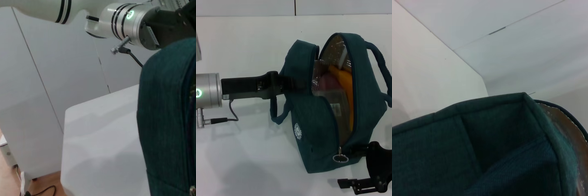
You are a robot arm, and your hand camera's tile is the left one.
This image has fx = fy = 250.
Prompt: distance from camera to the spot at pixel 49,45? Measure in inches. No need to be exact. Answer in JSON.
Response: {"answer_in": 60}

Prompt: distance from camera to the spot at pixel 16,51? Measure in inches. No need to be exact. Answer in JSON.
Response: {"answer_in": 61}

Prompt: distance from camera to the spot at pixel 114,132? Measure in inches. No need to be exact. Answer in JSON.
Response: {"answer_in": 21}

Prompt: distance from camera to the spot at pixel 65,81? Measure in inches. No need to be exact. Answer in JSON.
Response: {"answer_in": 64}

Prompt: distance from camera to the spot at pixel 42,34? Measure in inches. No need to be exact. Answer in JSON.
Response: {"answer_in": 59}

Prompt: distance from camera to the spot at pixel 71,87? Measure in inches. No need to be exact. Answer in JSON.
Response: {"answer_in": 64}

